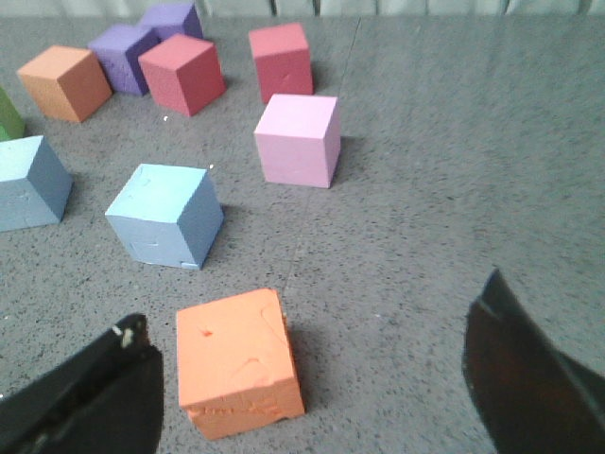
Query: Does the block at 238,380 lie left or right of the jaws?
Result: left
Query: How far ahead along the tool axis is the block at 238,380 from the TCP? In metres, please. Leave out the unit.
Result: 0.109
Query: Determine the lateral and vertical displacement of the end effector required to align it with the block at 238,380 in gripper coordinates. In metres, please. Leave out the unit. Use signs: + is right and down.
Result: [-0.037, 0.103]
